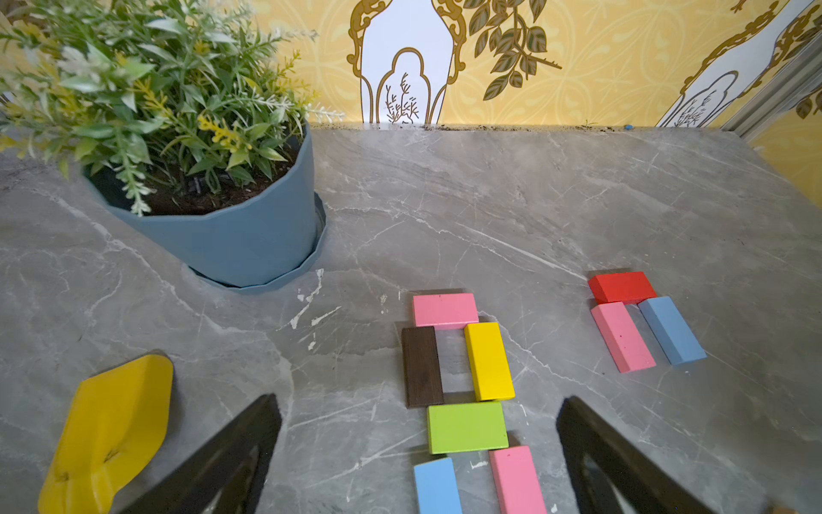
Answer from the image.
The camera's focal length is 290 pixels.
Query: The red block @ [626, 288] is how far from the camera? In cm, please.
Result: 30.6cm
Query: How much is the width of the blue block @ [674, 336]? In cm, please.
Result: 3.1cm
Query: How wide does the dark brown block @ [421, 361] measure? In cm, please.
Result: 2.9cm
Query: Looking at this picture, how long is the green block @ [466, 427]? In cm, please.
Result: 6.0cm
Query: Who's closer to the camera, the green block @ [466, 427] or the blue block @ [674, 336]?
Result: The green block
